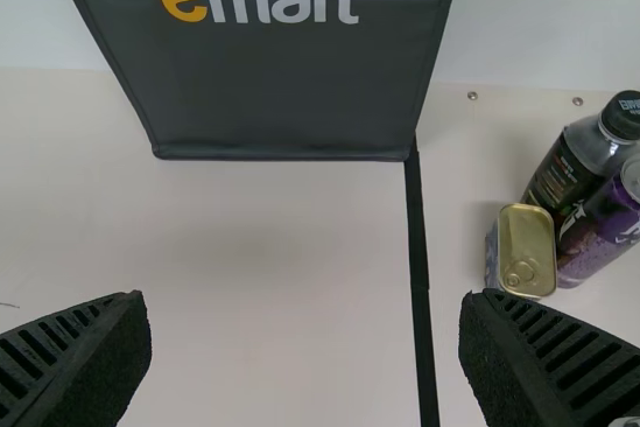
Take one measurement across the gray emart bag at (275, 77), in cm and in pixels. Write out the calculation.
Physical span ≈ 28.9 cm
Opposite edges: (118, 77), (429, 77)
Span in the image = 429 − 118 = 311 px
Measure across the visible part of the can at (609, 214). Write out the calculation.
Physical span ≈ 5.4 cm
Opposite edges: (594, 194), (633, 245)
Span in the image = √((633 − 594)² + (245 − 194)²) = 64 px
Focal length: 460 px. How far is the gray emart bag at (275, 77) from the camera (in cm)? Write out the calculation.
Depth = focal length × physical span ÷ span in the image = 460 × 28.9 ÷ 311 = 42.7 cm
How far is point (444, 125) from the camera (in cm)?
56.6
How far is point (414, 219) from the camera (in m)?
0.51
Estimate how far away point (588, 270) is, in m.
0.44
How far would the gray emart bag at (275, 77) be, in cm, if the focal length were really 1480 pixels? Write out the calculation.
Depth = focal length × physical span ÷ span in the image = 1480 × 28.9 ÷ 311 = 137.5 cm
